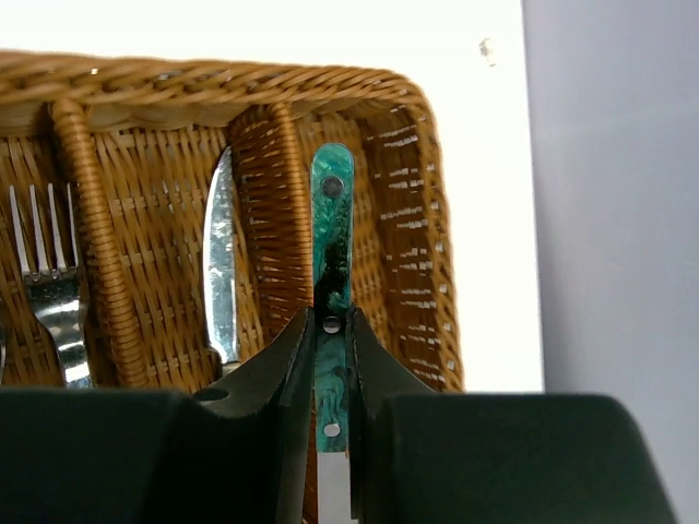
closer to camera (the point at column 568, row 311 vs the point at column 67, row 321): The point at column 67, row 321
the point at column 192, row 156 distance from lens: 22.7 centimeters
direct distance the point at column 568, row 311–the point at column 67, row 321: 43.0 centimeters
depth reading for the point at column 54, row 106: 14.9 centimeters
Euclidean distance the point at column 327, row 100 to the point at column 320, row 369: 14.5 centimeters
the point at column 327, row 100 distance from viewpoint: 21.8 centimeters
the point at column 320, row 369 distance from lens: 13.3 centimeters
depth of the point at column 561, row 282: 43.5 centimeters
